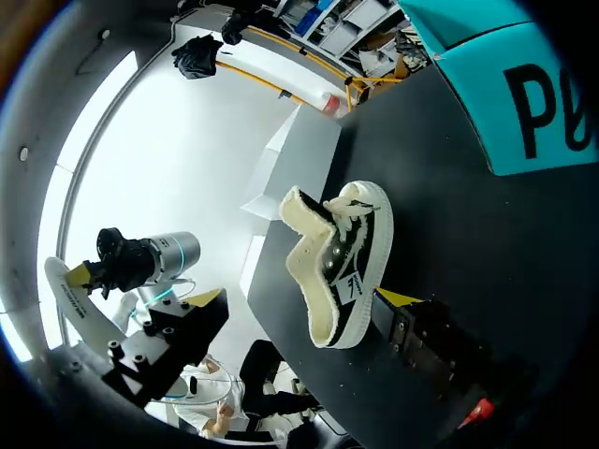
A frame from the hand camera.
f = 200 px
[request] Which object, pixel [233, 173] or pixel [306, 318], has more distance to the camera? Reply in plain English.
[reply] Pixel [233, 173] is the more distant one.
[request] Which object, pixel [162, 210] or pixel [263, 56], has more distance to the camera? Reply in plain English.
[reply] Pixel [263, 56] is the more distant one.
[request] Which object, pixel [241, 181] or pixel [175, 204], has more distance to the camera? Reply in plain English.
[reply] Pixel [241, 181] is the more distant one.
[request] What is the distance between the camera and pixel [205, 219]? Reply in plain English.
[reply] Approximately 1.46 metres.
[request] Report the point-to-point distance between pixel [175, 204] and pixel [233, 173]. Reply in plain English.
[reply] About 0.56 metres.
[request] What's the 3D distance pixel [241, 181] to pixel [306, 318]? Reply in plain English.
[reply] It comes to 1.46 metres.
